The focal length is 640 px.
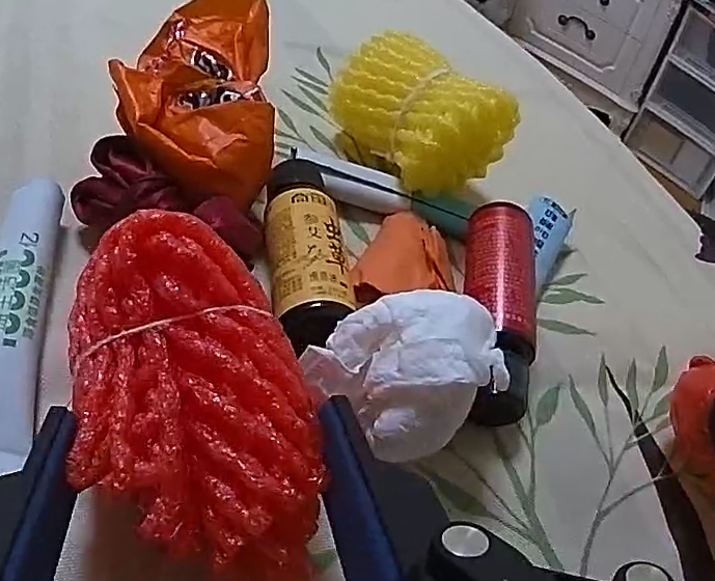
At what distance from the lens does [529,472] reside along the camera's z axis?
175mm

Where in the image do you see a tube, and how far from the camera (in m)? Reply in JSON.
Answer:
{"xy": [7, 324], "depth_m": 0.143}

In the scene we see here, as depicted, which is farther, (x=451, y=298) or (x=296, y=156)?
(x=296, y=156)

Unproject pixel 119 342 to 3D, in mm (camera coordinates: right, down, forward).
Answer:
(-44, 10, 114)

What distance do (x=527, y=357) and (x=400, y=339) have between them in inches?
2.19

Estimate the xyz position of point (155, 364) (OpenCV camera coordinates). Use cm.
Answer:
(-3.6, 1.4, 11.1)

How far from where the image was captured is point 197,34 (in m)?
0.208

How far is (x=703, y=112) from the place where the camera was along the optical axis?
170.0cm

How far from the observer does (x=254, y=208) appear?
0.664 feet

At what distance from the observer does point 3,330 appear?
5.56 inches

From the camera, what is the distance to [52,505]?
8.8 cm

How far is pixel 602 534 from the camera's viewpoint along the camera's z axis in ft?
0.550

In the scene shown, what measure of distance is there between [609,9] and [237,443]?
1.925 metres

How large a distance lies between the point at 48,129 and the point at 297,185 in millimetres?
103

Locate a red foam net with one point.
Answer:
(188, 397)

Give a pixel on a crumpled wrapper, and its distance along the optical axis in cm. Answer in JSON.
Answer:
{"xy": [198, 97], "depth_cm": 19.1}

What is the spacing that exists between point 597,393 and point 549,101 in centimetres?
21.0

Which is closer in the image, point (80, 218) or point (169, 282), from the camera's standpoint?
point (169, 282)

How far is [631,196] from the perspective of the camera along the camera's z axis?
0.306 m

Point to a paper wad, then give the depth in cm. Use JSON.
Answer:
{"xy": [407, 378], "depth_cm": 14.0}

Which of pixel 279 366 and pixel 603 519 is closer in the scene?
pixel 279 366
